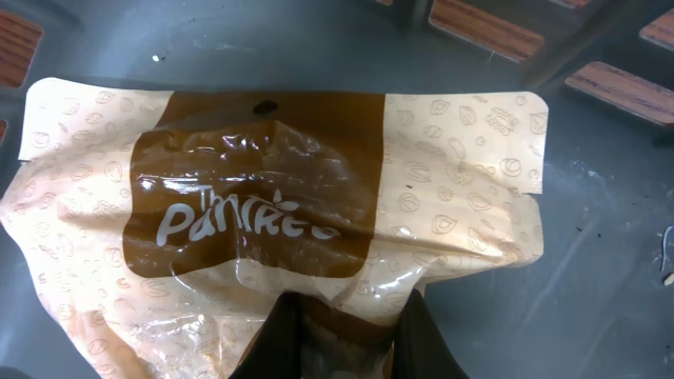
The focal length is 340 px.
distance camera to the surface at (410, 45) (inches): 4
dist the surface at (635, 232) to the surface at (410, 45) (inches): 3
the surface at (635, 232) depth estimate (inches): 4
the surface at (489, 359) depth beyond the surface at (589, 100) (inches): 1
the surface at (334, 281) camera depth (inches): 3
